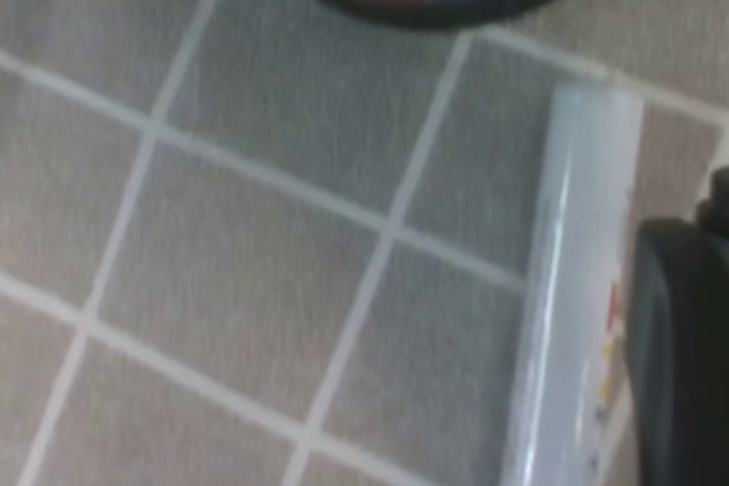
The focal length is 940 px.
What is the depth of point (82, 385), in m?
0.19
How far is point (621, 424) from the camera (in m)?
0.17
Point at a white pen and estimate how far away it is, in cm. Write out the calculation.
Location: (565, 283)
Edges: (527, 281), (619, 293)
Span in pixels = sqrt((619 - 527)^2 + (293 - 281)^2) = 93 px
Actual span: about 1.5 cm
Distance from the camera = focal length * actual span / span in pixels = 940 * 1.5 / 93 = 15.2 cm
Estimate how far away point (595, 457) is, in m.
0.17
